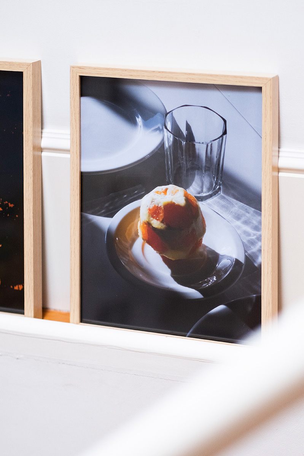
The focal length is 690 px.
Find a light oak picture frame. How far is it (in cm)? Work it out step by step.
Location: (267, 167)
Edges: (70, 72), (276, 235)
Size in pixels = sqrt((276 - 70)^2 + (235 - 72)^2) = 263 px
Physical size ≈ 40.1 cm
Distance from the camera = focal length * physical size / size in pixels = 690 * 40.1 / 263 = 105.2 cm
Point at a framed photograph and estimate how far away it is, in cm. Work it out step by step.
Location: (173, 200)
Edges: (162, 70), (185, 335)
Size in pixels = sqrt((185 - 162)^2 + (335 - 70)^2) = 266 px
Physical size ≈ 41.9 cm
Distance from the camera = focal length * physical size / size in pixels = 690 * 41.9 / 266 = 108.7 cm
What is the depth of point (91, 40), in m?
1.095
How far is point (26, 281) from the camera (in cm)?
115.7
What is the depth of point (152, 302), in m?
1.125
